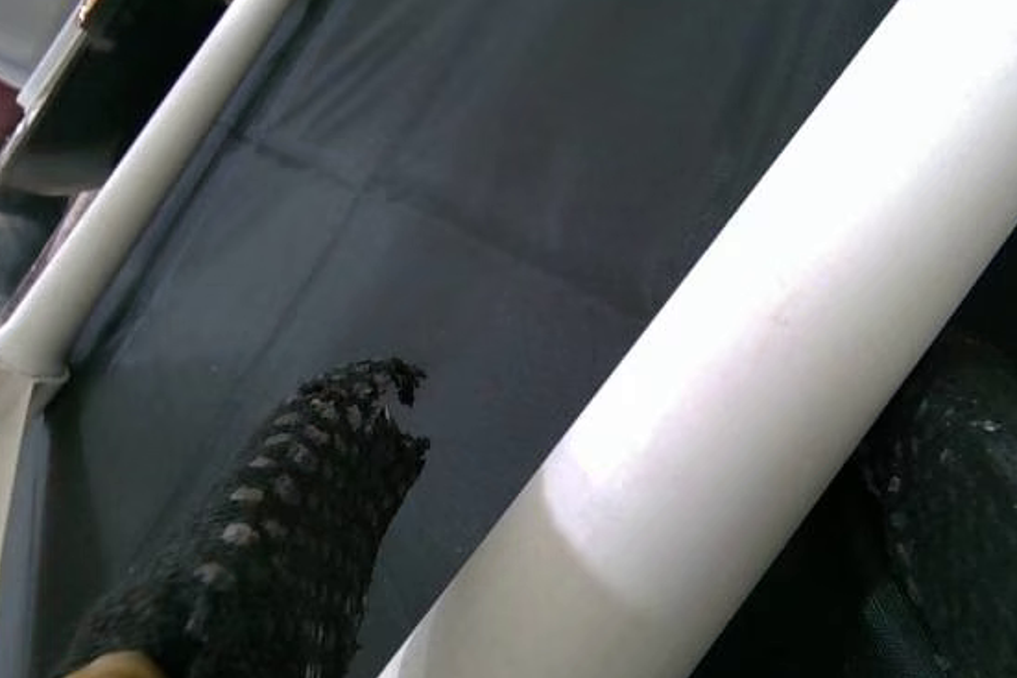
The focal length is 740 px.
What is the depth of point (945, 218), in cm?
8.3
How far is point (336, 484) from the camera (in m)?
0.078
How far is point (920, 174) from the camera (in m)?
0.083
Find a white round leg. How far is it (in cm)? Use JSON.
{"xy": [766, 366], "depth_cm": 8.3}
